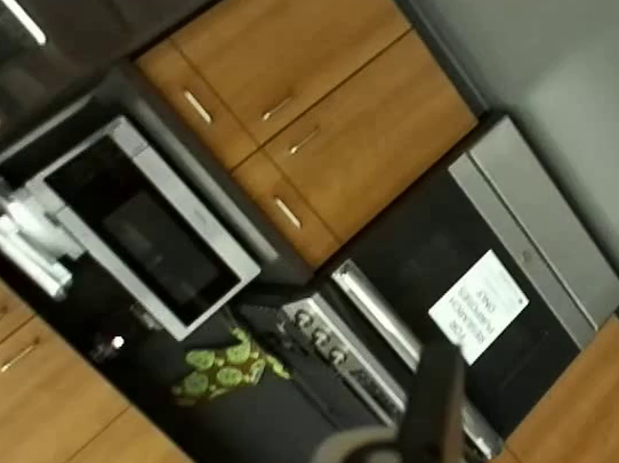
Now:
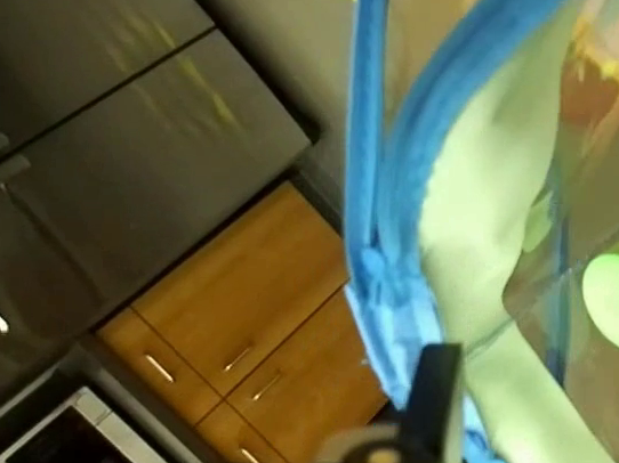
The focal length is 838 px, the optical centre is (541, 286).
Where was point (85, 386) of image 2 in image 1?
[121, 115]
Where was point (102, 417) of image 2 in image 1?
[138, 150]
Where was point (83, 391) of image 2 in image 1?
[120, 121]
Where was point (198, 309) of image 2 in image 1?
[238, 51]
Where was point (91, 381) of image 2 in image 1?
[128, 112]
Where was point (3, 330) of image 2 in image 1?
[41, 43]
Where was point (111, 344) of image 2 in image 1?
[150, 75]
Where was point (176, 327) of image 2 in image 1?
[216, 67]
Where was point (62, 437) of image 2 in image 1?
[98, 164]
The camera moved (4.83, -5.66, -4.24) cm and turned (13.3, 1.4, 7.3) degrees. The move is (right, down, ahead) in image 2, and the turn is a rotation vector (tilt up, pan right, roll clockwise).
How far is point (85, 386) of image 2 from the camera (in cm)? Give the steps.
Same point in image 1: (121, 115)
Lens distortion: small
Without the rotation = (121, 115) rotated by (-13.3, -1.4, -7.3) degrees = (95, 366)
Shift in y = 366 - 386 = -20 px
Pixels from centre = 366 - 286 = 80 px
Depth = (focal length × move down - pixels from centre × move ahead) / shift = (838 × (-5.66) - 80 × (-4.24)) / (-20) = (-4743.08 - (-339.2)) / (-20) = -4403.88 / (-20) = 220.2 cm
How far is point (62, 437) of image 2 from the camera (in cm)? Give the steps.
Same point in image 1: (98, 164)
Lens distortion: small
Without the rotation = (98, 164) rotated by (-13.3, -1.4, -7.3) degrees = (71, 418)
Shift in y = 418 - 437 = -19 px
Pixels from centre = 418 - 286 = 132 px
Depth = (focal length × move down - pixels from centre × move ahead) / shift = (838 × (-5.66) - 132 × (-4.24)) / (-19) = (-4743.08 - (-559.68)) / (-19) = -4183.4 / (-19) = 220.2 cm
